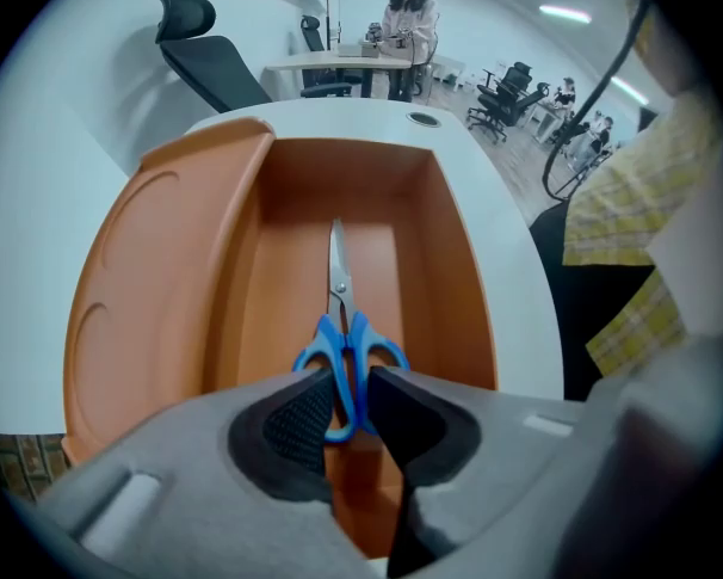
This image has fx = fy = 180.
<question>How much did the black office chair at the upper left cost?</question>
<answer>Can't tell from a photo.</answer>
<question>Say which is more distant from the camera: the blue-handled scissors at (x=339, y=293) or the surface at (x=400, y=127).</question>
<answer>surface at (x=400, y=127)</answer>
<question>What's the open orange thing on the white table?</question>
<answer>It's an open box with its lid or flap off to the left side.</answer>
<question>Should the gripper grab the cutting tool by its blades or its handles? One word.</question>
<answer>Handles</answer>
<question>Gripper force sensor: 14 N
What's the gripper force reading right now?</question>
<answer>14 N</answer>
